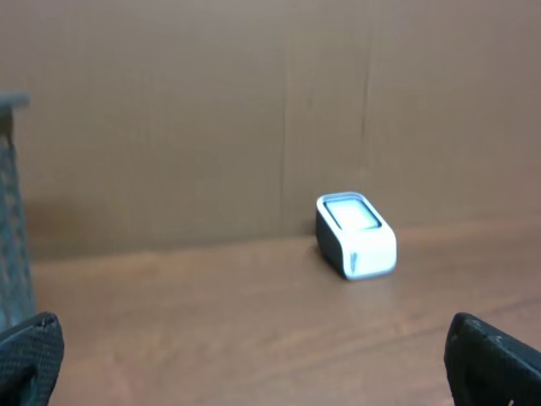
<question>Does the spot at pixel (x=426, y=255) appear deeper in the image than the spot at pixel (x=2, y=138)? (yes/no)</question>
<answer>Yes</answer>
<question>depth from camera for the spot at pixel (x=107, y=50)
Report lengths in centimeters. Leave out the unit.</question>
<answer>51.6</answer>
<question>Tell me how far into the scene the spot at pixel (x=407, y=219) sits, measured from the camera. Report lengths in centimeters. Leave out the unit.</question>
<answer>72.6</answer>
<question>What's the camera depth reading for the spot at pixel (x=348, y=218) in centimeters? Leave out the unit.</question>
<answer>56.2</answer>
